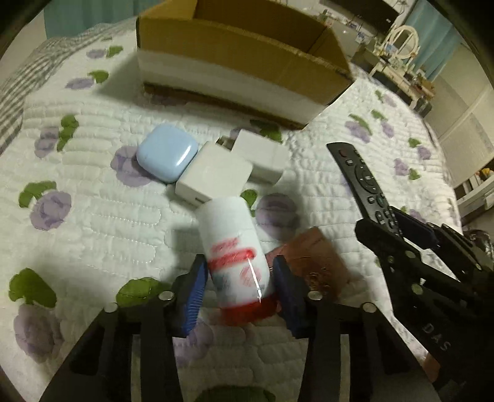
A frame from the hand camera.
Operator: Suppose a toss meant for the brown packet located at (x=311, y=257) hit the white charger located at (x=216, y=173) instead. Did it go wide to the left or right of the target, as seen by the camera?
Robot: left
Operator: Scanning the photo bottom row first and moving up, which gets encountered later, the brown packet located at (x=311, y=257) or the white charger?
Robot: the white charger
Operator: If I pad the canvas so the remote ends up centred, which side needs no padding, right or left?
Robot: left
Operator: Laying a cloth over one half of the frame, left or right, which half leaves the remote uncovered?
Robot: left
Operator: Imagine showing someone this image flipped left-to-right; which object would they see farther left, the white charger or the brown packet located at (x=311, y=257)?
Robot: the brown packet
